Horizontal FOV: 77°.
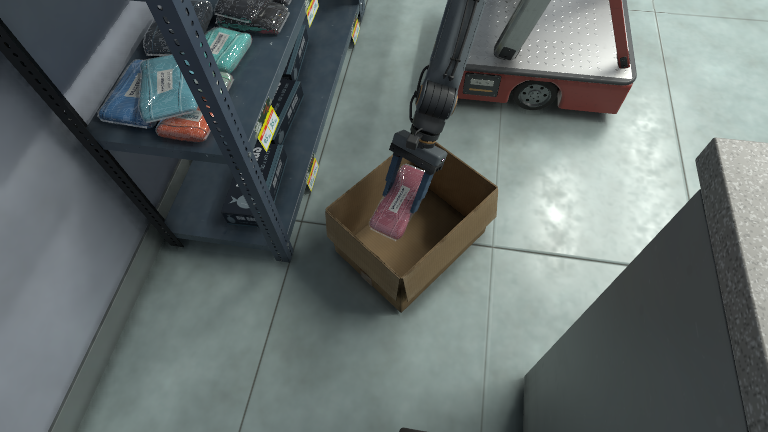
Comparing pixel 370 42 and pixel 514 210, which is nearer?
pixel 514 210

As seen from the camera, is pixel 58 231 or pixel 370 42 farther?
pixel 370 42

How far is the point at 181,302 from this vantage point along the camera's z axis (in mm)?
1405

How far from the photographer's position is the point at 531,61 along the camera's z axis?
63.18 inches

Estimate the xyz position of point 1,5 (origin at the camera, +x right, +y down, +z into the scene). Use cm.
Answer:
(-70.6, -38.9, 89.5)

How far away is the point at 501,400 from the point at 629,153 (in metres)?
0.949

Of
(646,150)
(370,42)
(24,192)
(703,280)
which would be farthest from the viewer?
(370,42)

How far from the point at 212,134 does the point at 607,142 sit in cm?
129.2

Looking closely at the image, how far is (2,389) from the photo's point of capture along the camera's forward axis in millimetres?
1005

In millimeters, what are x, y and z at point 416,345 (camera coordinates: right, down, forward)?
(89, 353, 1320)

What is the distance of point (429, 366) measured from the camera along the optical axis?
1.290 meters

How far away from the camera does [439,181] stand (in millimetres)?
1496

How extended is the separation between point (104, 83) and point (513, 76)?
1.195m

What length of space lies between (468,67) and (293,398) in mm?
1146

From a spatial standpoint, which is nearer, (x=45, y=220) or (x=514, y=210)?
(x=45, y=220)

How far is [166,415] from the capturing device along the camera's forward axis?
4.087 ft

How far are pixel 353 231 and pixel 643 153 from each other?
101.4cm

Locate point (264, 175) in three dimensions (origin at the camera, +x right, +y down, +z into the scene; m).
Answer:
(-0.354, -0.120, 1.434)

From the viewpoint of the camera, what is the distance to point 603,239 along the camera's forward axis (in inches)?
57.88

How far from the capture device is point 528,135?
1688 mm

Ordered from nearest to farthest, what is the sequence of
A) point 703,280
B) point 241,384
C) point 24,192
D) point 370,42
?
1. point 703,280
2. point 24,192
3. point 241,384
4. point 370,42

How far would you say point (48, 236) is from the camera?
107.3 centimetres

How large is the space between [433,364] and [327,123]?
3.019 ft
